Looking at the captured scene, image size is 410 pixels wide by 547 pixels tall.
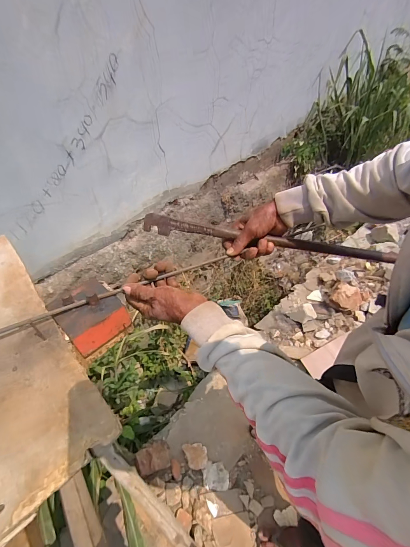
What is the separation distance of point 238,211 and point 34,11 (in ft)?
4.774

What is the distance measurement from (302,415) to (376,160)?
0.387 metres

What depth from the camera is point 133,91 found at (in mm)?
1219

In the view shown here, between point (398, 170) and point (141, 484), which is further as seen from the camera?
point (141, 484)

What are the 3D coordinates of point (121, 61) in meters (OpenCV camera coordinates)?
(-0.324, -0.828, 1.117)

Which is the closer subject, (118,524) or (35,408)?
(35,408)

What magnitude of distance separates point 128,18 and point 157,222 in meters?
1.036

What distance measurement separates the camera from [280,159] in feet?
7.362

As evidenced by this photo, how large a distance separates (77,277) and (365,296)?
151.4 centimetres

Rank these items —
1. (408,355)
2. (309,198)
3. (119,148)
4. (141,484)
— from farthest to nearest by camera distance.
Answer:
1. (119,148)
2. (141,484)
3. (309,198)
4. (408,355)

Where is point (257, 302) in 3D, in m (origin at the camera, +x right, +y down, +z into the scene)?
(0.385, 0.211, 2.108)

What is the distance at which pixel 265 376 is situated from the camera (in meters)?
0.349

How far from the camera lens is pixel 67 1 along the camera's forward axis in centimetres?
90.1

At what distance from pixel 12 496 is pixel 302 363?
49.00 inches

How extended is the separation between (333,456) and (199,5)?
1.655m

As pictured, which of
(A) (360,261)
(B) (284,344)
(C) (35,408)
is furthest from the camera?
(A) (360,261)

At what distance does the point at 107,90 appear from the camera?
1.130 meters

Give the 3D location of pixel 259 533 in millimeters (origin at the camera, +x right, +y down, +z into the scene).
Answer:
(187, 889, 980)

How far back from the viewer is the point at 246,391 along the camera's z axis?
0.346 meters

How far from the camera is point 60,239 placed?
130.6cm

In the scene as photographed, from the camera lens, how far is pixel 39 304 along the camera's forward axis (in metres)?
0.469

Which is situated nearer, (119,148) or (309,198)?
(309,198)

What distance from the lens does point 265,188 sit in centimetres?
218.7
